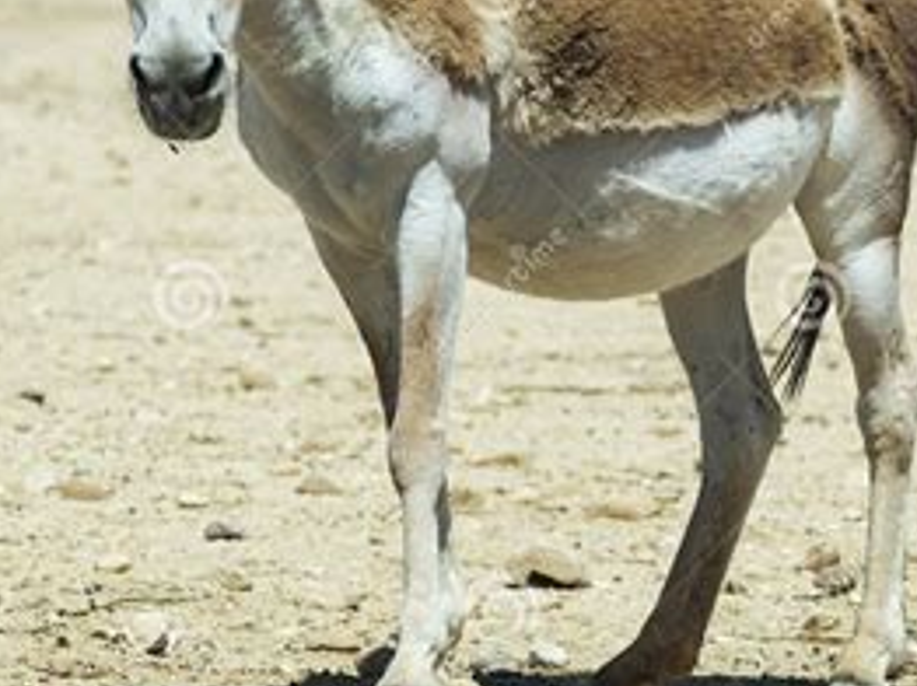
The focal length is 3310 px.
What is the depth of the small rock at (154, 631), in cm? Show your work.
Edges: (123, 634), (179, 634)
True size ≈ 15.1 cm
Size in pixels = 179 - 123 = 56 px
Distance from the camera = focal length · true size / size in pixels = 3310 · 15.1 / 56 = 892.5 cm
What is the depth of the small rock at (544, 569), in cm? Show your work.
Edges: (507, 566), (588, 574)
True size ≈ 24.0 cm
Size in pixels = √((588 - 507)² + (574 - 566)²) = 81 px
Distance from the camera = focal length · true size / size in pixels = 3310 · 24.0 / 81 = 980.7 cm
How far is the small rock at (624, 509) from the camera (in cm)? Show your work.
Edges: (588, 507), (653, 514)
True size ≈ 21.5 cm
Size in pixels = √((653 - 588)² + (514 - 507)²) = 65 px
Distance from the camera = focal length · true size / size in pixels = 3310 · 21.5 / 65 = 1094.8 cm
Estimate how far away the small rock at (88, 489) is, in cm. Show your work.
Edges: (55, 487), (114, 492)
True size ≈ 19.3 cm
Size in pixels = √((114 - 55)² + (492 - 487)²) = 59 px
Distance from the camera = focal length · true size / size in pixels = 3310 · 19.3 / 59 = 1082.8 cm
